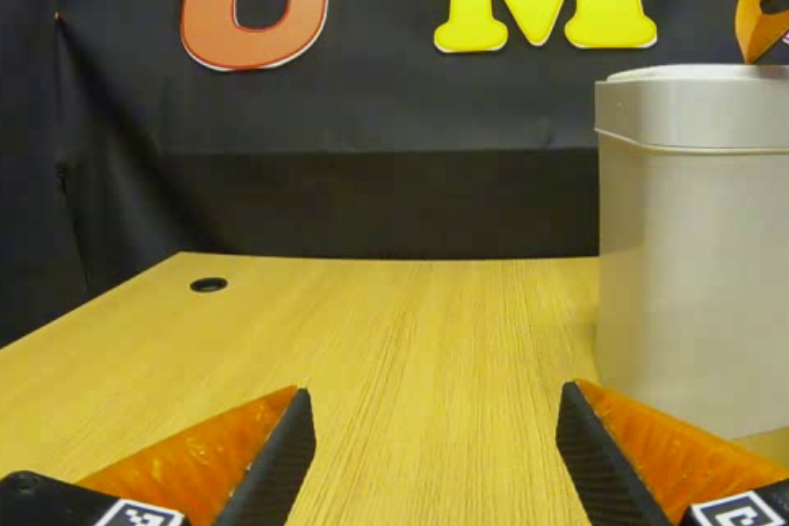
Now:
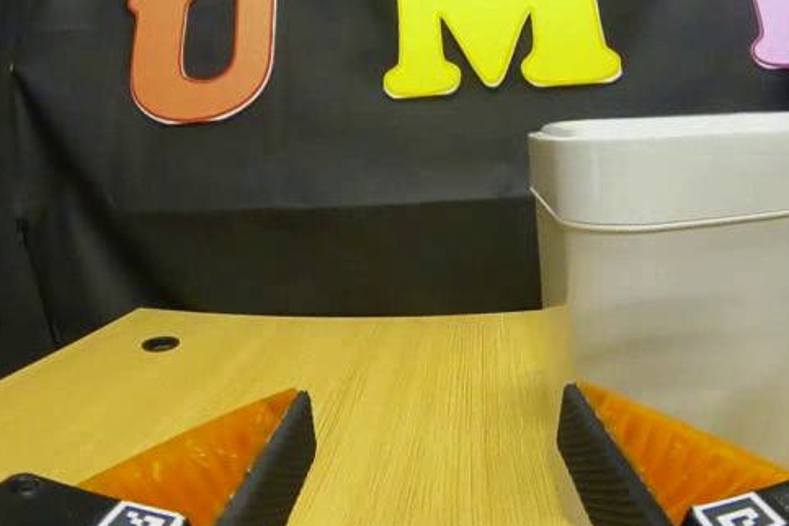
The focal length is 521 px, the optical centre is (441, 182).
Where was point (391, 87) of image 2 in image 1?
[441, 42]
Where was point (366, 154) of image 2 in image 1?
[415, 104]
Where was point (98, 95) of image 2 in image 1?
[147, 42]
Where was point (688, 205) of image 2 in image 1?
[748, 134]
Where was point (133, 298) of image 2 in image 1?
[175, 241]
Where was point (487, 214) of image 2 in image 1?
[531, 163]
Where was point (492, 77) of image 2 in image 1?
[537, 37]
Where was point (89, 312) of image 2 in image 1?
[128, 258]
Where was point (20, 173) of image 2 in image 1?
[62, 120]
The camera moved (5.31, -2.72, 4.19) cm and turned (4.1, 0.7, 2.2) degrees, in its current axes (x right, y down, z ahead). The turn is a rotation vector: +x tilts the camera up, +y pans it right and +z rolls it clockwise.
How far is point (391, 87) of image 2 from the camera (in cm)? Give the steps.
In image 1: (441, 42)
Lens distortion: too large to triangulate
Depth by eye ≈ 70.9 cm
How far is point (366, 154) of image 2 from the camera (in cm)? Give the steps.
In image 1: (415, 104)
Lens distortion: too large to triangulate
Depth by eye ≈ 70.4 cm
